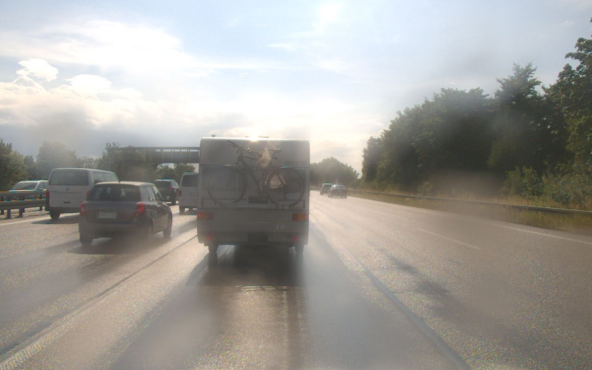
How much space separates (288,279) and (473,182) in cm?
3012

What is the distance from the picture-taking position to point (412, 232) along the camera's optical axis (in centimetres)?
1768

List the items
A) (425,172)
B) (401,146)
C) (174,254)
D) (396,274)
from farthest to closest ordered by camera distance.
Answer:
(401,146)
(425,172)
(174,254)
(396,274)

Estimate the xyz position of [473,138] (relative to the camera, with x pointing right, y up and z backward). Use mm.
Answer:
(13103, 3290, -39622)

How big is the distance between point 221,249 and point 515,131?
1298 inches

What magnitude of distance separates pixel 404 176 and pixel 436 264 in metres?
49.2

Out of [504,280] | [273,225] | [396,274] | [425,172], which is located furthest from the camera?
[425,172]

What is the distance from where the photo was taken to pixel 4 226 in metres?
18.1

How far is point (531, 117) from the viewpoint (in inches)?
1472

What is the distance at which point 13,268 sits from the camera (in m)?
9.23

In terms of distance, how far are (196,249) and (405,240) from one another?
233 inches

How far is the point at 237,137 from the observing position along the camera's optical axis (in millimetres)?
10313

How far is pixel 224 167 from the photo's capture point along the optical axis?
31.8ft

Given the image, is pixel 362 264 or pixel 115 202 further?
pixel 115 202

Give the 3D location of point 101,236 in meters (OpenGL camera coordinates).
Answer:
(-4.34, -1.10, -11.98)

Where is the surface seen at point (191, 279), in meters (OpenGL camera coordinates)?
(-1.93, -1.65, -9.86)

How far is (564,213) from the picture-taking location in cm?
2054

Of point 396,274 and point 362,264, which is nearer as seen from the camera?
point 396,274

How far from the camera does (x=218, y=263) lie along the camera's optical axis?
10.1 metres

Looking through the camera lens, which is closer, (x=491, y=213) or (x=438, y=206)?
(x=491, y=213)

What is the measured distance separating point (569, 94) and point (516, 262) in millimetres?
15835

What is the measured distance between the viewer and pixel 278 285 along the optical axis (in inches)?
318

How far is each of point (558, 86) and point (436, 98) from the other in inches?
965
